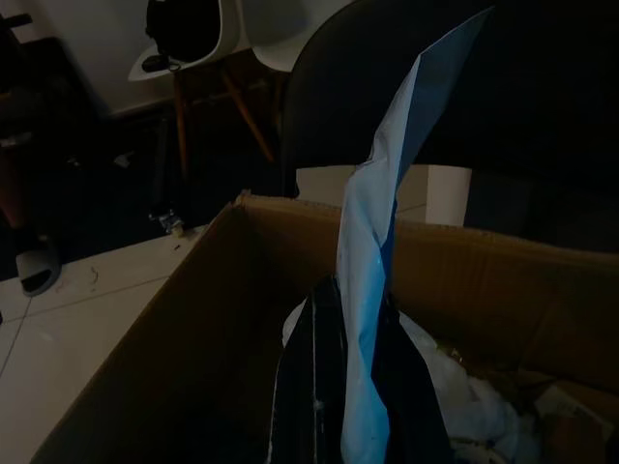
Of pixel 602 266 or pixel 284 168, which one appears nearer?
pixel 602 266

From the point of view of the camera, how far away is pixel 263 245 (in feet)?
1.445

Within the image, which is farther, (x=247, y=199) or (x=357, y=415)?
(x=247, y=199)

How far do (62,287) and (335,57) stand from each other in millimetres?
1141

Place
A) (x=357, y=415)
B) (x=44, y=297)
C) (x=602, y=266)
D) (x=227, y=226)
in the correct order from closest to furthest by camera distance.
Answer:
1. (x=357, y=415)
2. (x=602, y=266)
3. (x=227, y=226)
4. (x=44, y=297)

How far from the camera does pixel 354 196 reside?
0.270 feet

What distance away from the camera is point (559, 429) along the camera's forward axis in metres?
0.331

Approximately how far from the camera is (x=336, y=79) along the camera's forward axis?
1.439ft

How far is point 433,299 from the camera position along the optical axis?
366 mm

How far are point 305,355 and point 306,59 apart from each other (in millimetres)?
440

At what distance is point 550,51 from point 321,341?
392 mm

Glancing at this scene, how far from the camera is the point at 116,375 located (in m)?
0.315

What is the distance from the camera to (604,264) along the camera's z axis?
0.908 feet

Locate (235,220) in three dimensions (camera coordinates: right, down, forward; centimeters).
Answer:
(-8.0, -0.6, 41.9)

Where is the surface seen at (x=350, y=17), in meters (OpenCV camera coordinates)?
(0.043, -0.228, 0.430)

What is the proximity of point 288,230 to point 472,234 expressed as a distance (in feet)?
0.571

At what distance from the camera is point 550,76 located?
358 mm

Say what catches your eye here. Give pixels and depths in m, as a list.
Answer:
- bag (384, 221): 0.073 m
